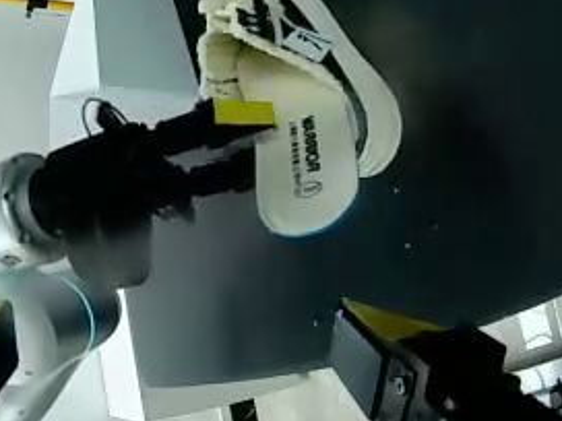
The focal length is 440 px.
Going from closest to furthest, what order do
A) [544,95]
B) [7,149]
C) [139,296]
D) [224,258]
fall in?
1. [544,95]
2. [224,258]
3. [139,296]
4. [7,149]

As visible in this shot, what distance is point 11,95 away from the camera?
61.27 inches

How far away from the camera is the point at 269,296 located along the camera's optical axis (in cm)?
44.9

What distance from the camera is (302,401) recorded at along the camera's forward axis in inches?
60.27

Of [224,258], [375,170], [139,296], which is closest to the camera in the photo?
[375,170]

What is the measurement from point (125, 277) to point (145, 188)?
0.07 m

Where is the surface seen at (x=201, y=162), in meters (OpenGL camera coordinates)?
(-0.104, 0.063, -0.560)

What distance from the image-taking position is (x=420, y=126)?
30.1cm

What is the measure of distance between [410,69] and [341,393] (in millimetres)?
1289

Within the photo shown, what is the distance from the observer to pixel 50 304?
1.029ft

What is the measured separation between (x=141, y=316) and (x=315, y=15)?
2.000 feet

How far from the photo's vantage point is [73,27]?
66.4cm

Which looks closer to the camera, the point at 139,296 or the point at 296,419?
the point at 139,296

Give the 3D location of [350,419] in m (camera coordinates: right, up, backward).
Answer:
(0.263, -0.697, -1.331)

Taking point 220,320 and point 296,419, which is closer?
point 220,320

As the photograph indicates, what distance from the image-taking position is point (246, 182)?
1.093 ft

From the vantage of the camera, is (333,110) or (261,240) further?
(261,240)

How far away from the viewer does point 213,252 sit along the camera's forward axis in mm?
539

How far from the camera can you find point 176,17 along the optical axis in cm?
61.5

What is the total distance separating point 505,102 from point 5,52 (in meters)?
2.01

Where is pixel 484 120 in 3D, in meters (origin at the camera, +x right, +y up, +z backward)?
(0.135, 0.053, -0.258)

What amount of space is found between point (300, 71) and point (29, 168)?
22.6 centimetres

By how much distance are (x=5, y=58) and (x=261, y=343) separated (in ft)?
5.98
